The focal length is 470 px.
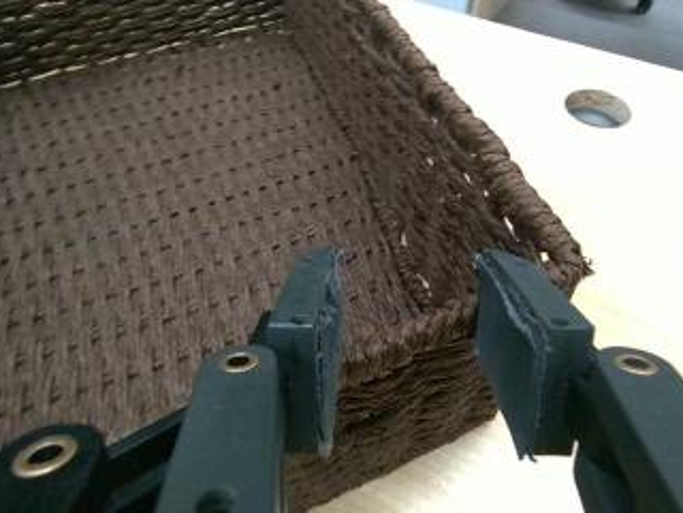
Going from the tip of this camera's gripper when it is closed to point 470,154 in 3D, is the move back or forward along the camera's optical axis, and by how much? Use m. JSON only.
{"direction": "forward", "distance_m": 0.063}

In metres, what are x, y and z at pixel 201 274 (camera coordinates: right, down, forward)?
(-0.075, 0.010, 0.258)

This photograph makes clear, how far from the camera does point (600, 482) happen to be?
60mm

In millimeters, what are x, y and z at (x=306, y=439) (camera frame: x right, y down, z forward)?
(-6, 29, 75)

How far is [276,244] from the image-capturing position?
26.6 cm

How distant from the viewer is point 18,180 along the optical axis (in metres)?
0.31

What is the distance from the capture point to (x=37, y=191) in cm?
30.1

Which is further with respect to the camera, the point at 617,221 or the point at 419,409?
the point at 617,221

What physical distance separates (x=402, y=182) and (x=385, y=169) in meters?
0.02

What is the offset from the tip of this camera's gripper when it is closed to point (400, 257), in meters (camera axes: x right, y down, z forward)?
(0.016, -0.006, 0.141)

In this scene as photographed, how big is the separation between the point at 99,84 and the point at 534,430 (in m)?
0.40

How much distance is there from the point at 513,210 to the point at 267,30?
1.079ft

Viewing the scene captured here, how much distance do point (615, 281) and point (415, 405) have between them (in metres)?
0.16

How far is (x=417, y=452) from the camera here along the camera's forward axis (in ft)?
0.64

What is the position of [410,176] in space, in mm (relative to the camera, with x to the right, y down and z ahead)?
(35, -40, 232)

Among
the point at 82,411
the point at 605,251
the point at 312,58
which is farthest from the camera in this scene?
the point at 312,58

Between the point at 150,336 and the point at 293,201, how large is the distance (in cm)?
10.9

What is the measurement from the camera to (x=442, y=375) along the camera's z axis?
0.471ft

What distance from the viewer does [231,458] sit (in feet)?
0.17

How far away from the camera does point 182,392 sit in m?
0.22

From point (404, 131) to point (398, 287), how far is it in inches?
3.15

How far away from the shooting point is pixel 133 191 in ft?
0.97

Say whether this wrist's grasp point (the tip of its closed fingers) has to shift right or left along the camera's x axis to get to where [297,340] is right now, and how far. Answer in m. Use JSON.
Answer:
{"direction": "left", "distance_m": 0.023}

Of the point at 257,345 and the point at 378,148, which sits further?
the point at 378,148

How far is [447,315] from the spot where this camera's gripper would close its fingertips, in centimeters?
1.3

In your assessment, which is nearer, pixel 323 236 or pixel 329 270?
pixel 329 270

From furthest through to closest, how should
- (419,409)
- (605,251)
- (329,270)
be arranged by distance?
1. (605,251)
2. (419,409)
3. (329,270)
